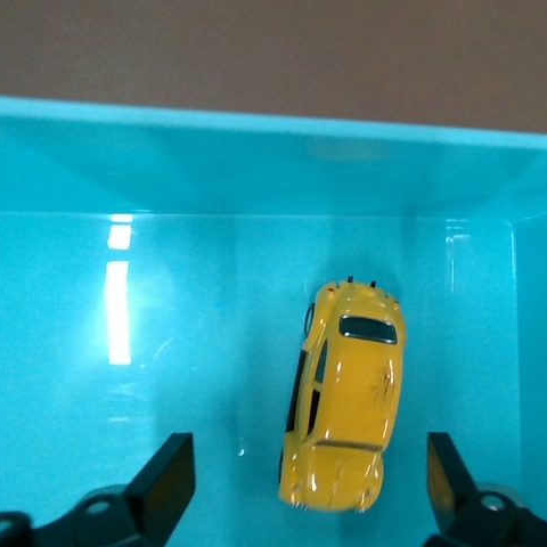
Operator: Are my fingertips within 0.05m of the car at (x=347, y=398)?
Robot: yes
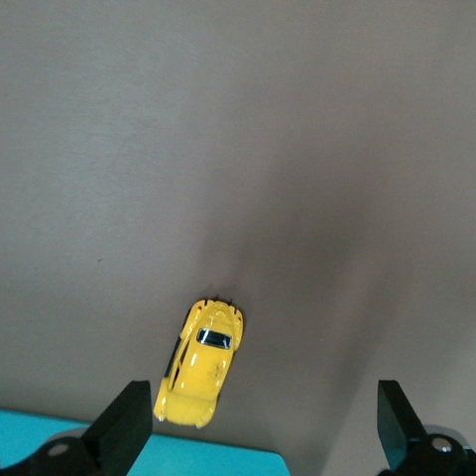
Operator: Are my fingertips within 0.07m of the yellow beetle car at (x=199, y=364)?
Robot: no
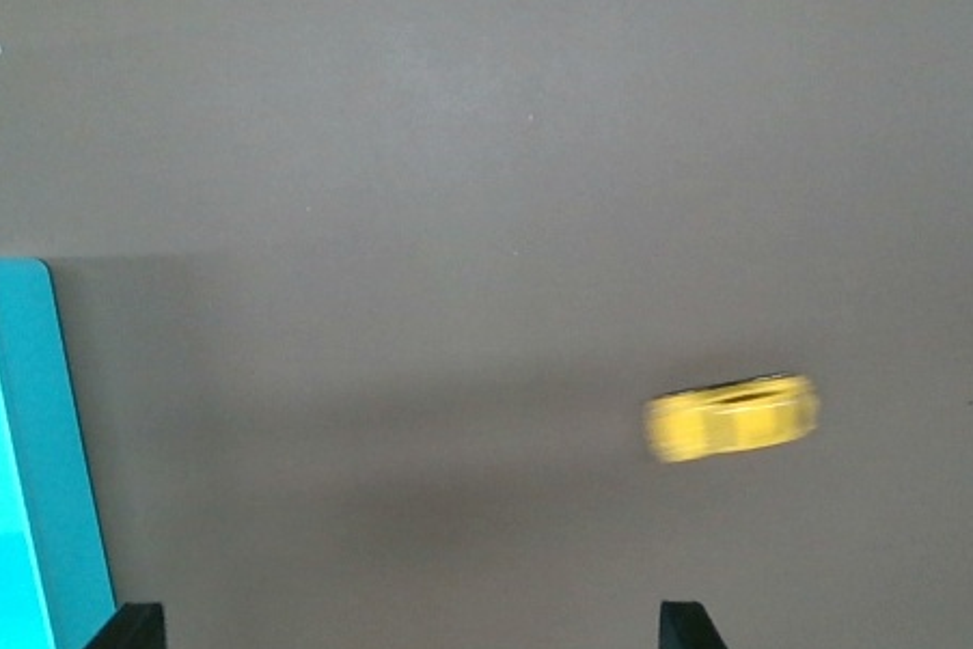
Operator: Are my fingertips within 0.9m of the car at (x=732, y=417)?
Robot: yes
